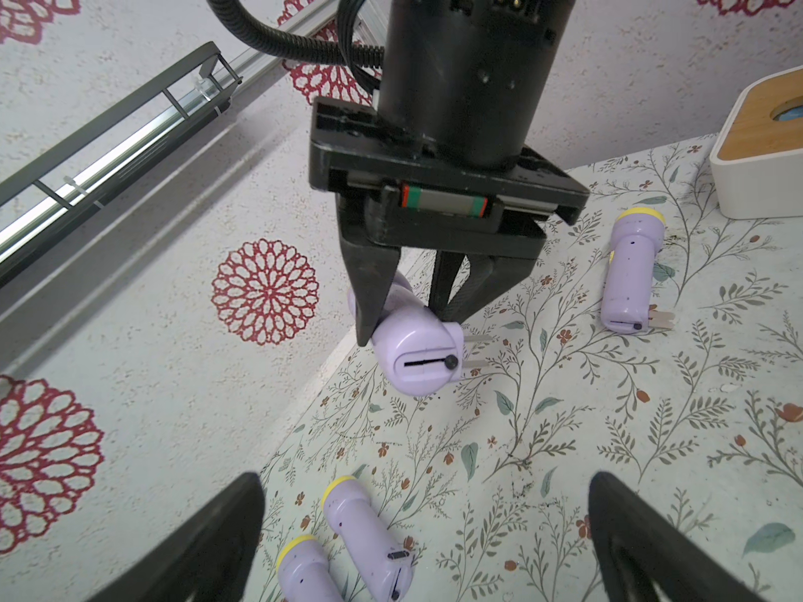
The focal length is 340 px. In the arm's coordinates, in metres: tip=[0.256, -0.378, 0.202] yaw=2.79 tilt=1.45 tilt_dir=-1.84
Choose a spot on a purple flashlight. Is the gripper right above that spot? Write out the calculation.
Purple flashlight: pixel (640, 224)
Spot straight below the gripper: below the picture
Error right in the picture ~ 0.145 m
Error up in the picture ~ 0.262 m
Picture right, in the arm's axes = (cos(yaw), sin(yaw)) = (cos(2.79), sin(2.79)) = (-0.939, 0.344)
Picture up, in the arm's axes = (-sin(yaw), cos(yaw)) = (-0.344, -0.939)
Move = error right * picture right + error up * picture up = 0.145 * (-0.939, 0.344) + 0.262 * (-0.344, -0.939) = (-0.226, -0.196) m
Target = tip + move = (0.256, -0.378) + (-0.226, -0.196) = (0.030, -0.574) m
Distance to move = sqrt((-0.226)**2 + (-0.196)**2) = 0.299 m
Lined up (within 0.02 m)? 0.299 >= 0.02, so no
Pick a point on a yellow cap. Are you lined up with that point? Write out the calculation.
Yellow cap: pixel (305, 538)
Spot straight below the gripper: below the picture
Error right in the picture ~ -0.272 m
Error up in the picture ~ 0.100 m
Picture right, in the arm's axes = (cos(yaw), sin(yaw)) = (cos(2.79), sin(2.79)) = (-0.939, 0.344)
Picture up, in the arm's axes = (-sin(yaw), cos(yaw)) = (-0.344, -0.939)
Move = error right * picture right + error up * picture up = -0.272 * (-0.939, 0.344) + 0.100 * (-0.344, -0.939) = (0.221, -0.187) m
Target = tip + move = (0.256, -0.378) + (0.221, -0.187) = (0.477, -0.565) m
Distance to move = sqrt(0.221**2 + (-0.187)**2) = 0.289 m
Lined up (within 0.02 m)? 0.289 >= 0.02, so no
